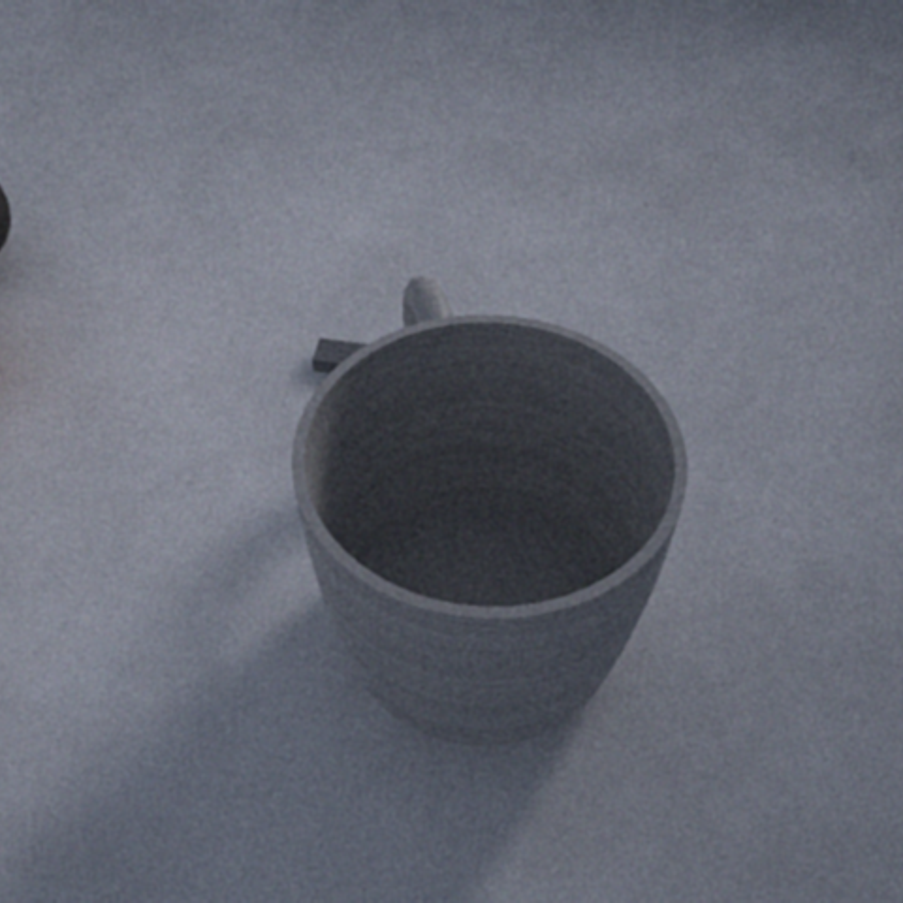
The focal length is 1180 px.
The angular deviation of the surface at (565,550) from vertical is 90 degrees.
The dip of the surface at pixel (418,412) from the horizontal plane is 85 degrees.
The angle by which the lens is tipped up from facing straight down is 40 degrees.
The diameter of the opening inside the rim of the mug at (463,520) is 86 mm.
